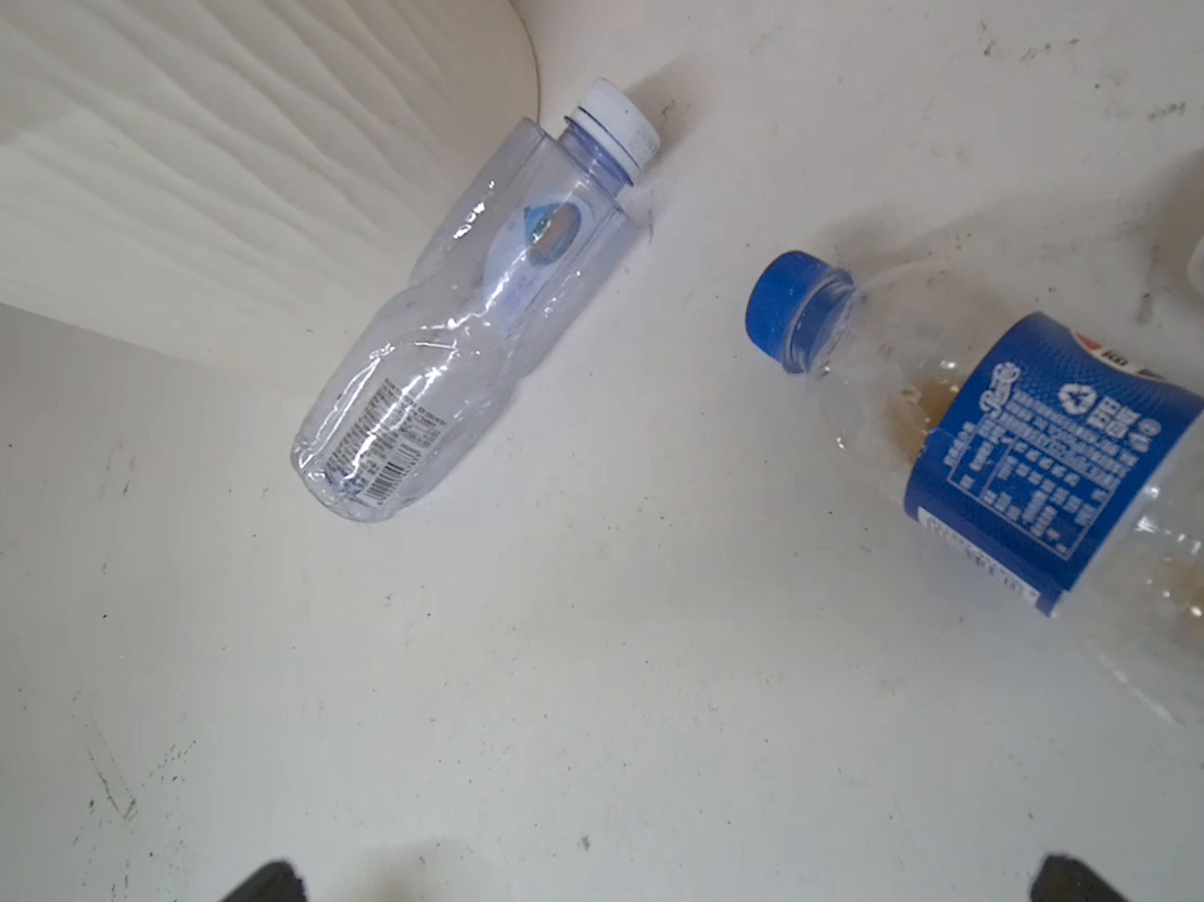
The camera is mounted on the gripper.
**real length of the Pocari Sweat bottle at (x=540, y=227)?**
about 18.1 centimetres

**what's the real distance the Pocari Sweat bottle at (x=540, y=227) to the blue-capped bottle at (x=1148, y=508)**
about 20.1 centimetres

**Depth check: which is nearer the camera, the blue-capped bottle at (x=1148, y=508) or the Pocari Sweat bottle at (x=540, y=227)?**
the blue-capped bottle

